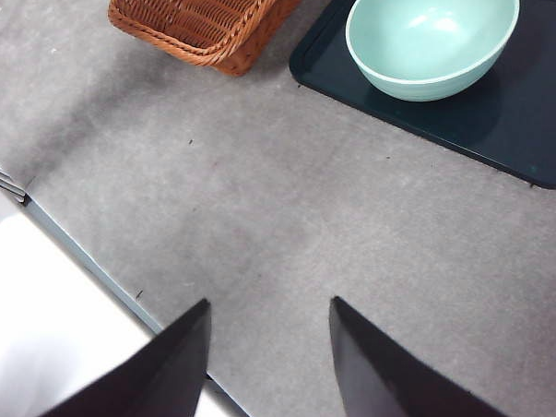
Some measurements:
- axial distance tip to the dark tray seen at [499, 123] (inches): 9
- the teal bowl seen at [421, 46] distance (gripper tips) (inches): 13
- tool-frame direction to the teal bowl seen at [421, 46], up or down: up
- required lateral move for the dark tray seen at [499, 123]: right
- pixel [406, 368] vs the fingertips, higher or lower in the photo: lower
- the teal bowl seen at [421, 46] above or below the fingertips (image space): above
